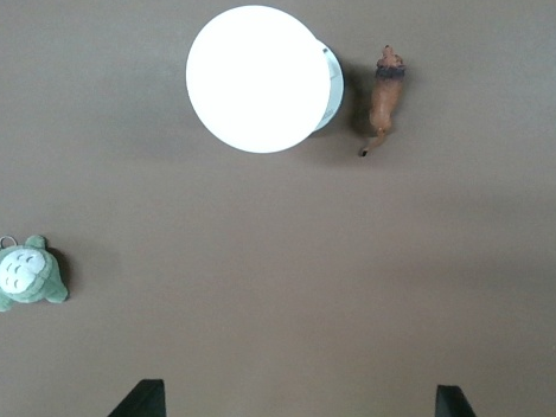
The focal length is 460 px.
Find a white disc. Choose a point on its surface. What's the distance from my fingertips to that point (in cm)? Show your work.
Where the fingertips would meet: at (300, 410), depth ~ 16.4 cm
White disc: at (257, 78), depth ~ 36.5 cm
Ahead = object depth - fingertip depth = 36.5 - 16.4 = 20.1 cm
Right of the fingertips ~ -4.7 cm
Down from the fingertips ~ -18.9 cm
Distance = sqrt(ahead**2 + right**2 + down**2) = sqrt(20.1**2 + (-4.7)**2 + (-18.9)**2) = 28.0 cm
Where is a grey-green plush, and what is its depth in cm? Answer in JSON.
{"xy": [23, 275], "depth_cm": 59.8}
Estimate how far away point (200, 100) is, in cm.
36.4
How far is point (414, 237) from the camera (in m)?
0.628
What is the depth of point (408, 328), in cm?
66.1
